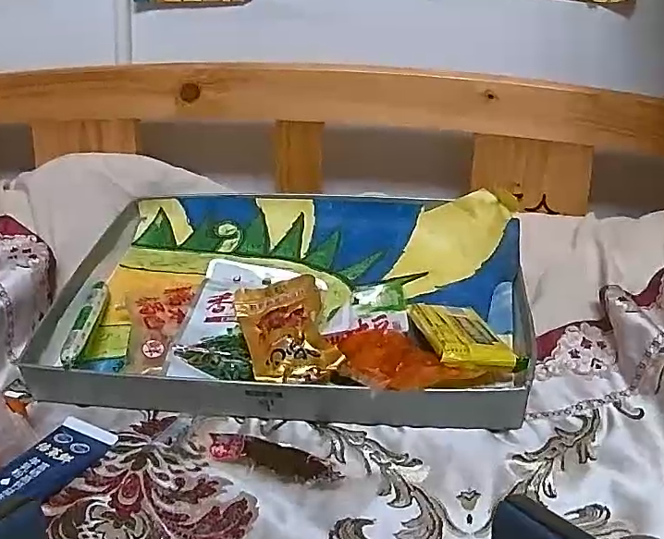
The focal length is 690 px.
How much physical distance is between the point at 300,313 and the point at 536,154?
29.8 centimetres

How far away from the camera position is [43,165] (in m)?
0.682

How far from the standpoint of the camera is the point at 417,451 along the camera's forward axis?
40.7cm

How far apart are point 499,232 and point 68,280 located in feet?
1.182

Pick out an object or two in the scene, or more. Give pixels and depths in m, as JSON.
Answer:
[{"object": "wooden bed rail", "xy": [354, 95], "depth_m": 0.630}]

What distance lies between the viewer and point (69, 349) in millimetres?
507

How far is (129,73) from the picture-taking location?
0.642m

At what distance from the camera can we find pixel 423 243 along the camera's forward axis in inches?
23.85

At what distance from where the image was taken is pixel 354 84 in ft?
2.057

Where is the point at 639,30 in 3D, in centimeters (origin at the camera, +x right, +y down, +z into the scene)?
(32.2, -25.2, 64.1)

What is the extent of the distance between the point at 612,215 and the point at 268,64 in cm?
36.6

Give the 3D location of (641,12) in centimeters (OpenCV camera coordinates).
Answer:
(32.3, -27.1, 63.4)

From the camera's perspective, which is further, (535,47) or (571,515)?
(535,47)

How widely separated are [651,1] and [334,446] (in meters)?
0.556

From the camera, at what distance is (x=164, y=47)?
2.282 feet

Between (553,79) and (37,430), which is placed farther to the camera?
(553,79)

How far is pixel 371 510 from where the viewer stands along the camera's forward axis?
35.9 centimetres

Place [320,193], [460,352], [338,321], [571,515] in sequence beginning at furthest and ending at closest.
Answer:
[320,193]
[338,321]
[460,352]
[571,515]
